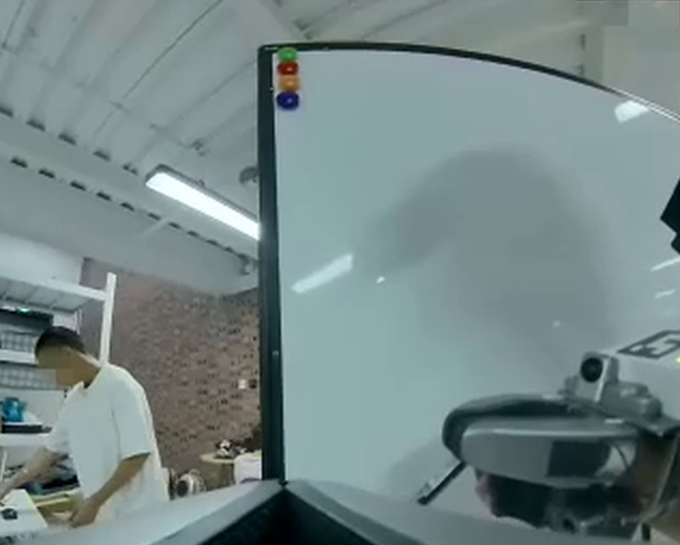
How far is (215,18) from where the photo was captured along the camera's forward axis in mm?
1264

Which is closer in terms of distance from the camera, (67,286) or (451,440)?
(451,440)

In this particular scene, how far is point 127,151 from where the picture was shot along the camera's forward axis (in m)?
1.875

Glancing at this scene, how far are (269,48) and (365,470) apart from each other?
0.552 meters

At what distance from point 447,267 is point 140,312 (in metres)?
4.859

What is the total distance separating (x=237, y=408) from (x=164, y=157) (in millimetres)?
2518

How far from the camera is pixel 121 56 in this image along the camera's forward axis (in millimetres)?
1280

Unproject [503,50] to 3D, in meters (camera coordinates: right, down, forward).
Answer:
(0.932, -1.221, 1.619)

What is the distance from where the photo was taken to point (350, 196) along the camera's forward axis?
0.351 meters

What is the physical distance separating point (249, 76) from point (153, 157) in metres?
0.938

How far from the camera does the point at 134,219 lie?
8.091 feet

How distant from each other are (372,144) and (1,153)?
105.82 inches

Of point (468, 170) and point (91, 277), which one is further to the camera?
point (91, 277)

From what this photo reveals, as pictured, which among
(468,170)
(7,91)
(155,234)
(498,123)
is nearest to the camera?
(468,170)

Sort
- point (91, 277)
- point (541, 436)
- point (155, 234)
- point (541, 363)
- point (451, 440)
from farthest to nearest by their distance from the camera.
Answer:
point (91, 277)
point (155, 234)
point (541, 363)
point (451, 440)
point (541, 436)

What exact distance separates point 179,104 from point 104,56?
492 millimetres

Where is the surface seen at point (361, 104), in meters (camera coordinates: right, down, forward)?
(0.032, -0.214, 0.403)

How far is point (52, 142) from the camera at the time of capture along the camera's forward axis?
154.0 centimetres

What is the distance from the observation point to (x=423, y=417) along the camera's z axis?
0.280 meters

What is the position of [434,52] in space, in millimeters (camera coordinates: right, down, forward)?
(153, -334, 463)

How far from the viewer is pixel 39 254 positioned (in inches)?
114.27

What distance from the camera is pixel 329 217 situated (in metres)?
0.338

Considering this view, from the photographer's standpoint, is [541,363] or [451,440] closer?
[451,440]
